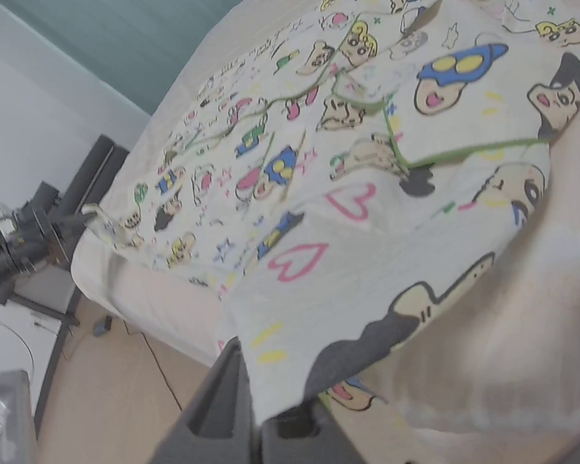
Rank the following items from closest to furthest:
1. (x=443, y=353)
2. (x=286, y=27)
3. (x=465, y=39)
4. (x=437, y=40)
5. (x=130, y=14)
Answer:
(x=443, y=353) → (x=465, y=39) → (x=437, y=40) → (x=286, y=27) → (x=130, y=14)

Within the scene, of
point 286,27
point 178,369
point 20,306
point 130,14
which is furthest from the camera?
point 20,306

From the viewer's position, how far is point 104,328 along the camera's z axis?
49.15 inches

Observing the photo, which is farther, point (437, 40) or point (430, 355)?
point (437, 40)

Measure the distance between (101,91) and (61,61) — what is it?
463 mm

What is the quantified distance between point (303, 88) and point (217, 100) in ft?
0.846

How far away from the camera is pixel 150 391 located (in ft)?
2.779

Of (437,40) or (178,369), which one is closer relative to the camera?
(437,40)

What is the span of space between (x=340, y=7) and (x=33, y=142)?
8.025 ft

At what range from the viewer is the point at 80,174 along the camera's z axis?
172.6cm

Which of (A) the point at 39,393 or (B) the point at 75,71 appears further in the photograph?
(B) the point at 75,71

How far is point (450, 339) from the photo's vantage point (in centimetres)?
10.0

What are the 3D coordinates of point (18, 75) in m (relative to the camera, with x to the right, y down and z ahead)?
(-2.158, -1.219, 1.198)

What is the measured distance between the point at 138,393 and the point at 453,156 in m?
1.225

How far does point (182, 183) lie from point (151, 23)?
6.286ft

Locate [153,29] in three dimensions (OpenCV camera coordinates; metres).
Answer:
(-0.945, -1.450, 1.401)

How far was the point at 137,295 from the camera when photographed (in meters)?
0.300

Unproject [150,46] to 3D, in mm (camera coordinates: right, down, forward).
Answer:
(-1033, -1409, 1534)

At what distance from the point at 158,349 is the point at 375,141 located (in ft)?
3.679

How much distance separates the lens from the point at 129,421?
822 millimetres

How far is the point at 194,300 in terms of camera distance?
222mm

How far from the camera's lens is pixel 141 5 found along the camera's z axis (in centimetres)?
121.9

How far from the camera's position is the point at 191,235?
0.262 meters
